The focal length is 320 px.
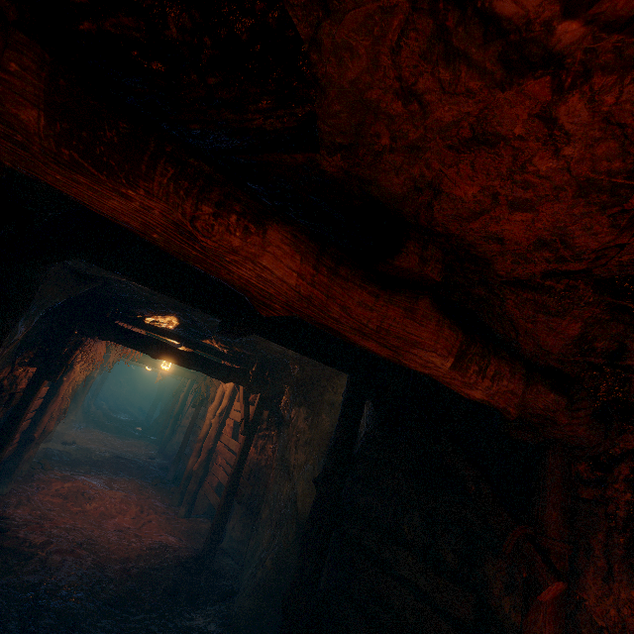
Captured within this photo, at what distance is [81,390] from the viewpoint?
546 inches

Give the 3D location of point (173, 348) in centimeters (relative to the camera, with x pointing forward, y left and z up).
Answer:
(665, 300, -65)

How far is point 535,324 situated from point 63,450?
14.9 m

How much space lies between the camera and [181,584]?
5770mm

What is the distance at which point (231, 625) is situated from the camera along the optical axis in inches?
192

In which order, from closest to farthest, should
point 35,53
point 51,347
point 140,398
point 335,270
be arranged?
point 35,53 < point 335,270 < point 51,347 < point 140,398

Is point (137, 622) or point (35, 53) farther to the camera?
point (137, 622)

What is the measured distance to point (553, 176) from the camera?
54.4 inches

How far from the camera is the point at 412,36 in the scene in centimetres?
107

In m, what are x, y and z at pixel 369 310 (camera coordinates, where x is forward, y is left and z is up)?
(1.35, -0.23, 0.03)

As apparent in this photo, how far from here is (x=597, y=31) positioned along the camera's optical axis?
97 centimetres

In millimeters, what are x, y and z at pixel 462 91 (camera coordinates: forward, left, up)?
(1174, -537, 835)

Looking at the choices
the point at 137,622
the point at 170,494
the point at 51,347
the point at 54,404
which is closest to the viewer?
the point at 137,622

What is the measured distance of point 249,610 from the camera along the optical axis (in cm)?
494

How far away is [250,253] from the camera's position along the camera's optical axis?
110cm

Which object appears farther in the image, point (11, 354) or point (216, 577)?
point (216, 577)

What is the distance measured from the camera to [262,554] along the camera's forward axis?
569cm

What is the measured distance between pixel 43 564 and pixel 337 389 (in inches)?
217

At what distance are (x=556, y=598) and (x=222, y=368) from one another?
6.19 metres

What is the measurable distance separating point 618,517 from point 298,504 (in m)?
4.46

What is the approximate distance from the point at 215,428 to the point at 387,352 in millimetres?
9221

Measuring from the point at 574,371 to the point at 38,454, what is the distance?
46.1 feet

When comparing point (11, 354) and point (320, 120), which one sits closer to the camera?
point (320, 120)
